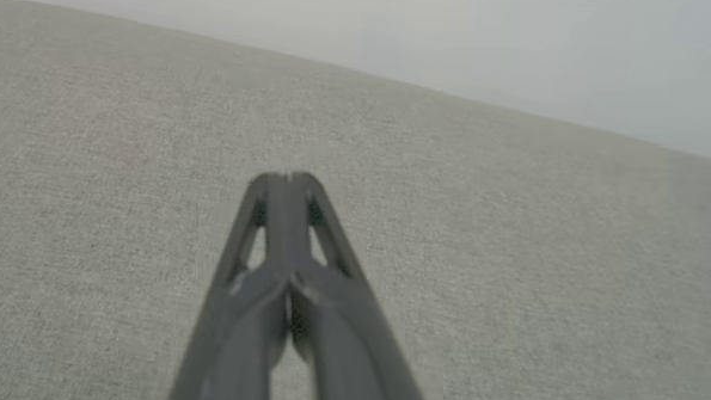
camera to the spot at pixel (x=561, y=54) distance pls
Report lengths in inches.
approx. 27.4 in
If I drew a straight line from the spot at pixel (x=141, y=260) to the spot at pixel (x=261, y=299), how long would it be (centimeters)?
approx. 19.8 cm
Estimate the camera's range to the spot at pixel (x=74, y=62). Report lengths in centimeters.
approx. 38.1 cm
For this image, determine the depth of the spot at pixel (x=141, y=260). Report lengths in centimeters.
approx. 25.8 cm
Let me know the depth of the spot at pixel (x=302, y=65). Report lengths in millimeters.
approx. 464 mm
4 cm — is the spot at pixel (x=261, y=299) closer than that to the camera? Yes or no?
no
